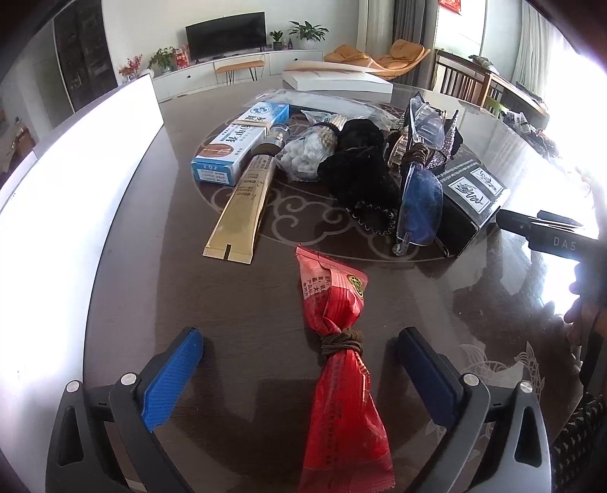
Query: For point (179,203) and the red snack packet at (338,363), which is farther from the camera?
Result: Point (179,203), by depth.
Query: What distance separates point (228,187) from the camera?
Result: I'd estimate 18.5cm.
Query: Camera distance of point (413,363)?
Result: Roughly 9.1cm from the viewpoint.
Query: Find the depth of point (224,454).
Result: Maybe 8.2cm.
Query: What distance separates point (420,404) from the camera?
Result: About 9.4cm from the camera.
Query: How long would a straight line from the red snack packet at (338,363) to point (412,132) be?
Result: Around 14.9cm, point to point.
Query: Depth to point (412,132), please.
Result: I'd estimate 12.7cm.
